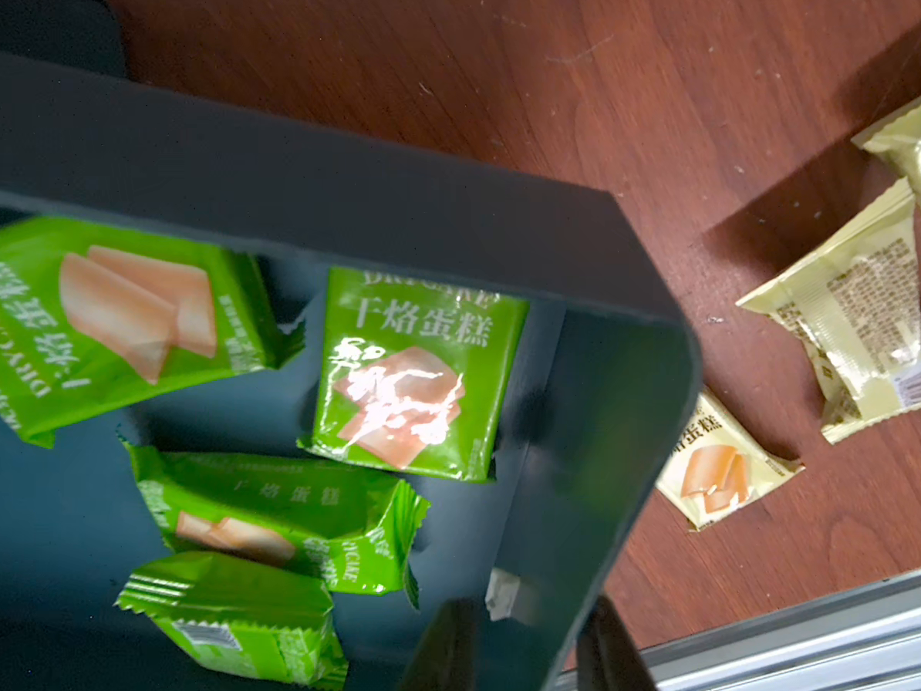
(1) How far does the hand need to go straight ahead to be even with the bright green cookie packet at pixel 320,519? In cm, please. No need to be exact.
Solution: 5
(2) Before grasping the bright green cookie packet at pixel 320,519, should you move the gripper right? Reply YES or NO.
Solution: NO
